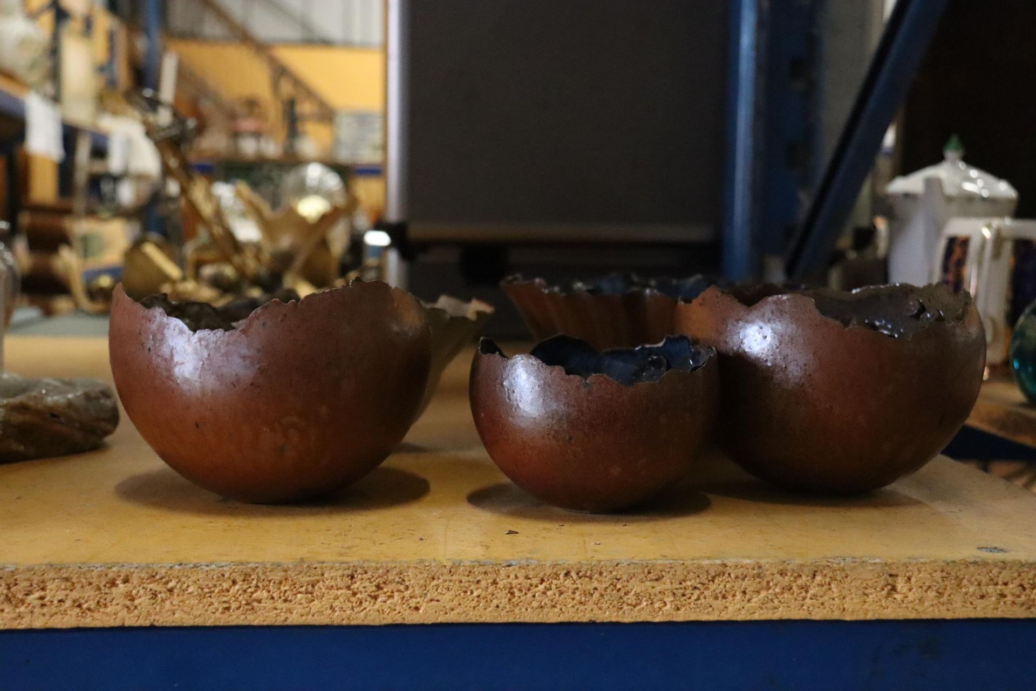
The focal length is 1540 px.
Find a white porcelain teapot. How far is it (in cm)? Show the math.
Location: (938, 208)
Edge pixels: (889, 257), (981, 170)
Size in the image = √((981 - 889)² + (257 - 170)²) = 127 px
Physical size ≈ 9.1 cm
Depth = focal length · physical size / size in the image = 1540 · 9.1 / 127 = 110.3 cm
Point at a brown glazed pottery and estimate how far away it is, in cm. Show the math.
Location: (273, 386)
Edge pixels: (118, 393), (426, 380)
Size in the image = √((426 - 118)² + (393 - 380)²) = 308 px
Physical size ≈ 12.9 cm
Depth = focal length · physical size / size in the image = 1540 · 12.9 / 308 = 64.5 cm
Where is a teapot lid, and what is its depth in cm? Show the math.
Location: (954, 178)
Edge pixels: (889, 182), (1010, 183)
Size in the image = √((1010 - 889)² + (183 - 182)²) = 121 px
Physical size ≈ 8.7 cm
Depth = focal length · physical size / size in the image = 1540 · 8.7 / 121 = 110.7 cm
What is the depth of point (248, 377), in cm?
63.3
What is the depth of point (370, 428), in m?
0.656
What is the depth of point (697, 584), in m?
0.595
